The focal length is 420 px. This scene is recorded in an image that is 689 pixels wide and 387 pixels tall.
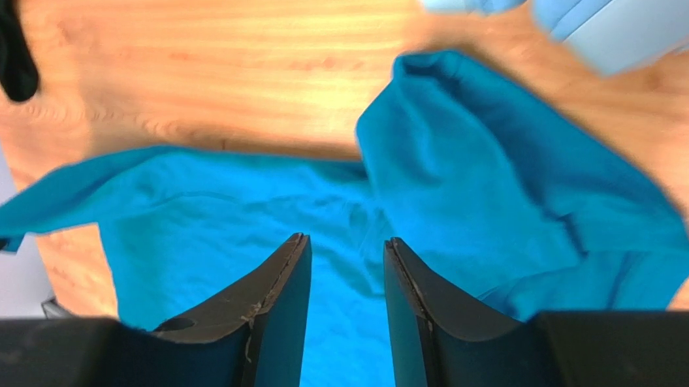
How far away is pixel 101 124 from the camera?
1.510ft

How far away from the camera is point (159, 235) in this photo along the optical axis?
0.474 m

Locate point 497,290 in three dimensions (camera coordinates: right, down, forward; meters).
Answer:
(0.094, 0.059, 0.258)

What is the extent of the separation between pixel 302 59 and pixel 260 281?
0.217 metres

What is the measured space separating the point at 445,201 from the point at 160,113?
28.9cm

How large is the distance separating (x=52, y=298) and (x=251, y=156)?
0.749 meters

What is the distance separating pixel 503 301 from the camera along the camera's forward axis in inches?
10.15

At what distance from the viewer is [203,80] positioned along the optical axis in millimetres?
346

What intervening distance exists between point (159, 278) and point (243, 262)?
172 millimetres

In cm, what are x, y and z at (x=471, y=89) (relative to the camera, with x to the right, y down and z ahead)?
(6.8, -5.6, 22.4)

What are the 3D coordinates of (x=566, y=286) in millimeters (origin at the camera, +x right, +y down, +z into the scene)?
(124, 52, 233)

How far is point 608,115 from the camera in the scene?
199mm

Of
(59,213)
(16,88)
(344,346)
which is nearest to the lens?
(344,346)

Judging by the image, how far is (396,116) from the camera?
239mm

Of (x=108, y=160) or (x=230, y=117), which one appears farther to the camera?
(x=108, y=160)

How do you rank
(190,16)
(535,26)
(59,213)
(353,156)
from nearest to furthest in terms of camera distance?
(535,26)
(353,156)
(190,16)
(59,213)

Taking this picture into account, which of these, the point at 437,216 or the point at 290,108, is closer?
the point at 437,216

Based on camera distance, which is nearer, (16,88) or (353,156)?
(353,156)

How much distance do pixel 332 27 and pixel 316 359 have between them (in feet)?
0.953

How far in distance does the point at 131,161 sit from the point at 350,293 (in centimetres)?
24.1

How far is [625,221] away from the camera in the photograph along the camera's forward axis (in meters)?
0.203

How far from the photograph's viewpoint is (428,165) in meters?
0.235

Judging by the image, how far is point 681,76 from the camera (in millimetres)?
180
